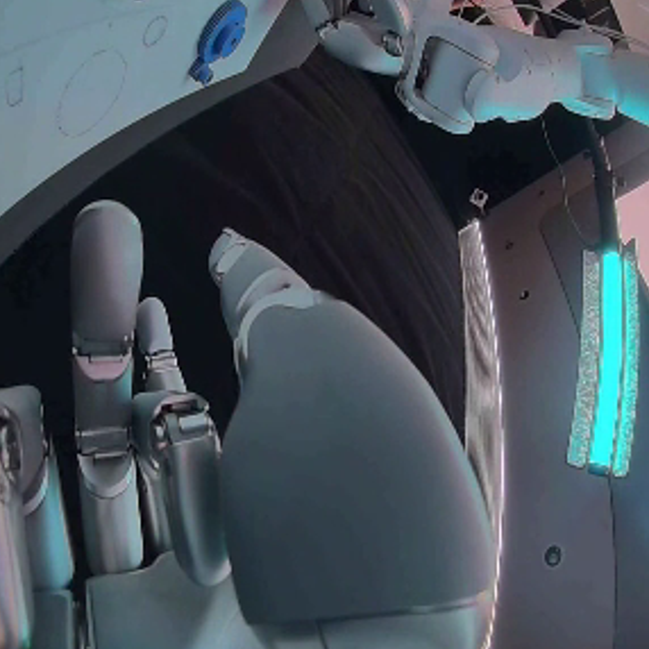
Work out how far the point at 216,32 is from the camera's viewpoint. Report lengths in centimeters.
About 25.1 cm
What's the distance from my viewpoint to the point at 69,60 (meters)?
About 0.126 m
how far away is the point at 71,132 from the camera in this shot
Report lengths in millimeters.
About 171 mm
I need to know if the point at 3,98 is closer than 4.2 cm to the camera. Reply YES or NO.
NO
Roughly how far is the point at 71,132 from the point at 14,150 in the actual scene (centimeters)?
About 5.6 cm
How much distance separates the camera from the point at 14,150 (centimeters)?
About 12.3 cm
